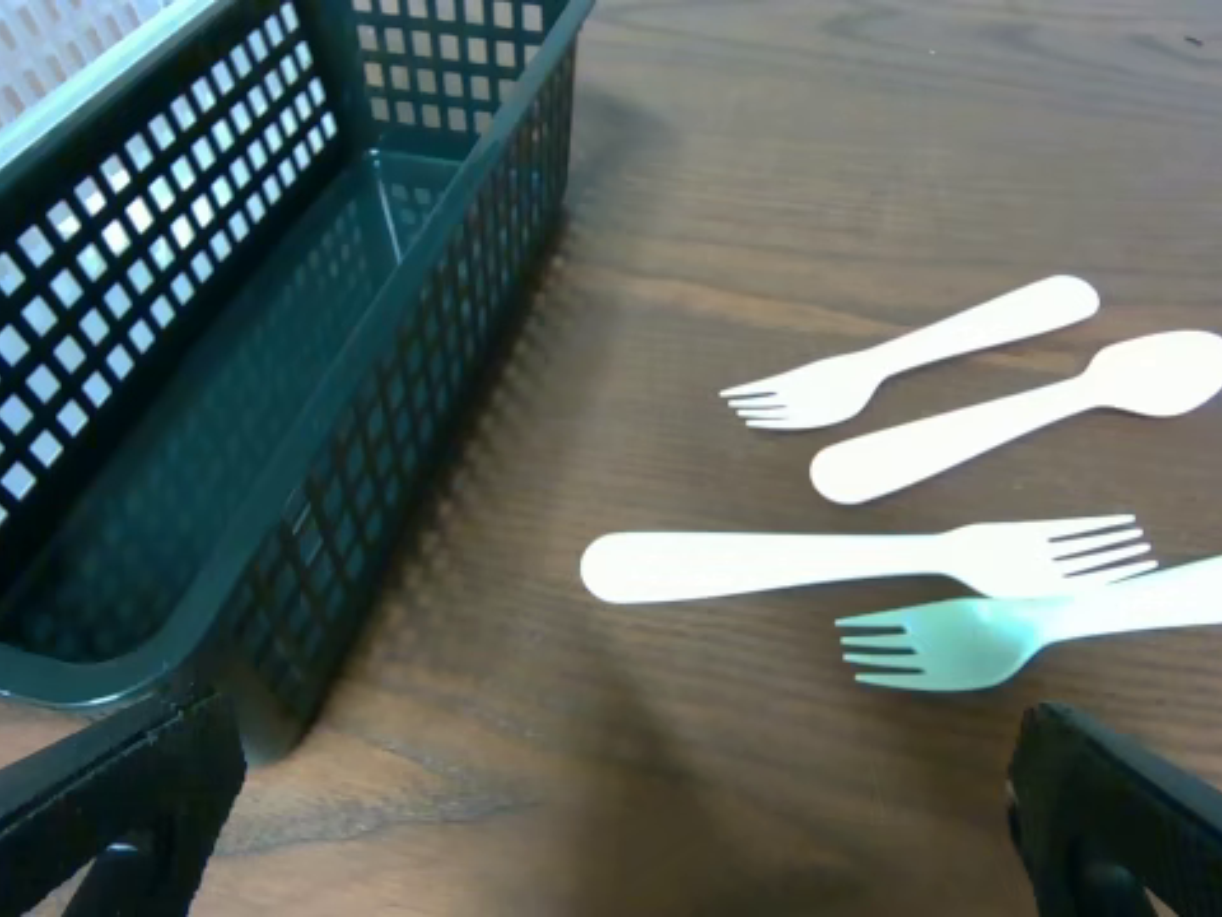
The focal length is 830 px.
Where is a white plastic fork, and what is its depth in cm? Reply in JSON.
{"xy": [1014, 559], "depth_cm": 24.5}
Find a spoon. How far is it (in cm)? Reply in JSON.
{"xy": [1154, 373], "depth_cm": 29.3}
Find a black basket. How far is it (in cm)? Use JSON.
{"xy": [143, 378], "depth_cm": 27.5}
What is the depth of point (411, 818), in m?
0.199
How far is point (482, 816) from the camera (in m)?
0.200
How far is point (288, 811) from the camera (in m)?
0.200
